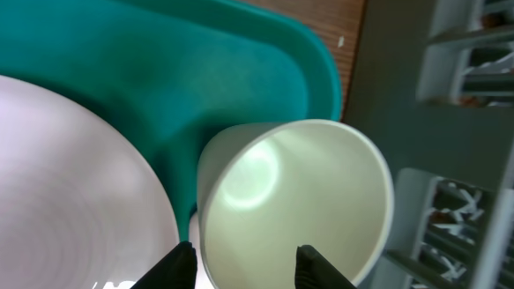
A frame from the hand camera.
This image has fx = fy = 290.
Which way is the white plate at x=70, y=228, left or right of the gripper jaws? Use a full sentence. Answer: To reach the white plate at x=70, y=228, the hand has to go left.
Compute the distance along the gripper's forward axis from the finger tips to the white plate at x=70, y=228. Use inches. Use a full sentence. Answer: The gripper's remaining advance to be level with the white plate at x=70, y=228 is 2.1 inches.
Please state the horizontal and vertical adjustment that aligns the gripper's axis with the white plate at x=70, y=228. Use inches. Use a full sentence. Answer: In the tool frame, pointing the fingers straight at the white plate at x=70, y=228 calls for a shift of 3.8 inches to the left and 1.4 inches down.
